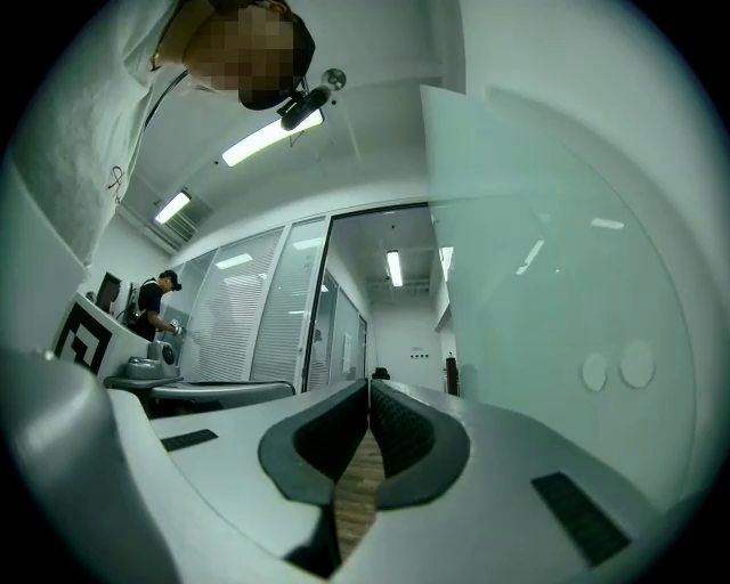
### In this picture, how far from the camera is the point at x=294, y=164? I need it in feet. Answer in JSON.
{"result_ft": 6.8}

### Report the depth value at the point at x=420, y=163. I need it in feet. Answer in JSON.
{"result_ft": 4.8}

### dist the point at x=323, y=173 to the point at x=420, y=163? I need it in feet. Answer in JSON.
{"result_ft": 3.7}

